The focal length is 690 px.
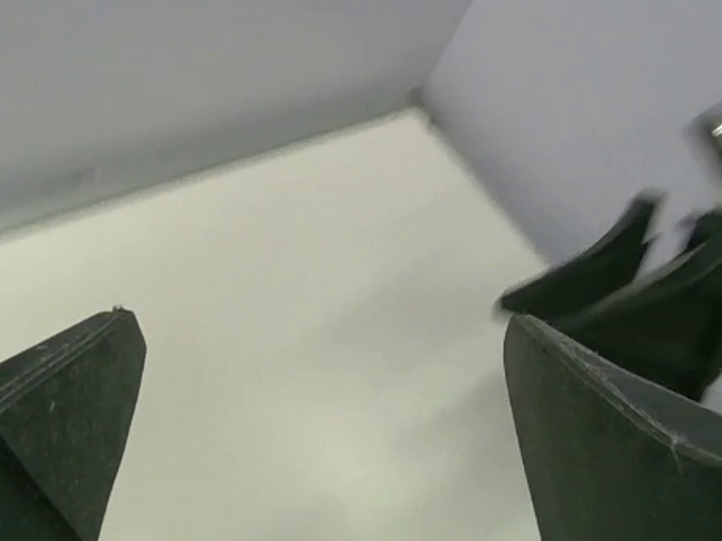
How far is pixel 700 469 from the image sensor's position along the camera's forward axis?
0.070 metres

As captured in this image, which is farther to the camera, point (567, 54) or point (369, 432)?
point (567, 54)

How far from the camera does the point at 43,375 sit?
0.336ft

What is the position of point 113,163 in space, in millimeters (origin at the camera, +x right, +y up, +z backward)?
(-250, 108, -681)

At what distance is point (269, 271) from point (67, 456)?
0.607 meters

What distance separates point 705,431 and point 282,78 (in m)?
0.701

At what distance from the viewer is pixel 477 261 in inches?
32.46

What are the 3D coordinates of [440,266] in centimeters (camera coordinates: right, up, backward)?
(9.2, 0.5, -80.0)

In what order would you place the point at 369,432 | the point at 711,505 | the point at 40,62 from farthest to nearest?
the point at 369,432 > the point at 40,62 > the point at 711,505

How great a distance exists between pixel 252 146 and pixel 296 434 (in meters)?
0.349

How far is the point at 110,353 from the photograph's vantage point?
0.428 ft

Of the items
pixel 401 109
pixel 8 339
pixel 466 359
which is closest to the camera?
pixel 8 339

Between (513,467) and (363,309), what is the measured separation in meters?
0.218

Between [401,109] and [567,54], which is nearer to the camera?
[567,54]

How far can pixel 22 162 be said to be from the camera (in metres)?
0.604

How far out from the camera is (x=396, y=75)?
877 mm

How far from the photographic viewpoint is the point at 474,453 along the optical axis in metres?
0.680

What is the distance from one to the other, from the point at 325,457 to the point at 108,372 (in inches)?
20.40

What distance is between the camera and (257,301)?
0.691m

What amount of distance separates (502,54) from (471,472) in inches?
19.73

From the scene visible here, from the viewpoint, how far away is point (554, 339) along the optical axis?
12.2 centimetres

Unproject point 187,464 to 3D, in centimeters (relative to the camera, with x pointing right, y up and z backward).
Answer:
(-14.7, -16.3, -57.9)

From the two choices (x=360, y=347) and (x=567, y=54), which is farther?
(x=567, y=54)
